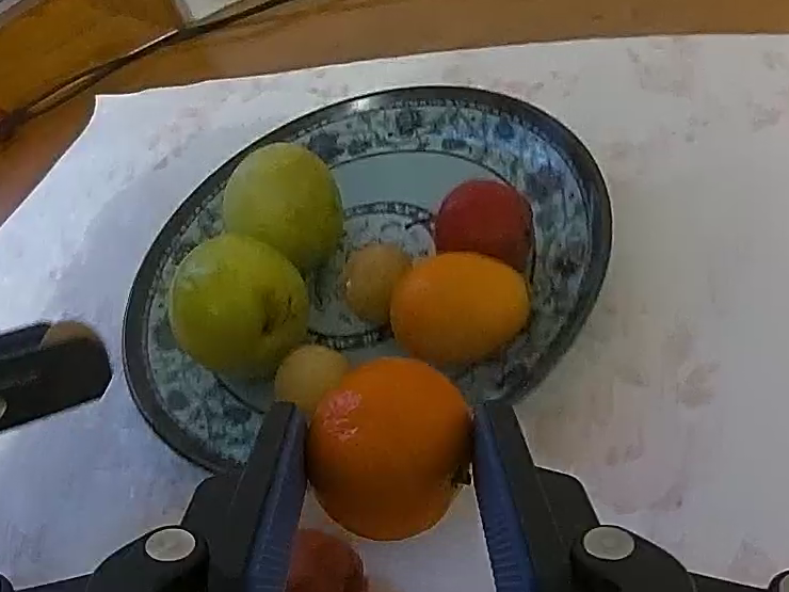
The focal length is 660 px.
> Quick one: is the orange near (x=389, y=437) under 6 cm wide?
yes
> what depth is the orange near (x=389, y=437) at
11.4 cm
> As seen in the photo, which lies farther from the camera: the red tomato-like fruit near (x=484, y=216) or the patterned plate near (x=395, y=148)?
the patterned plate
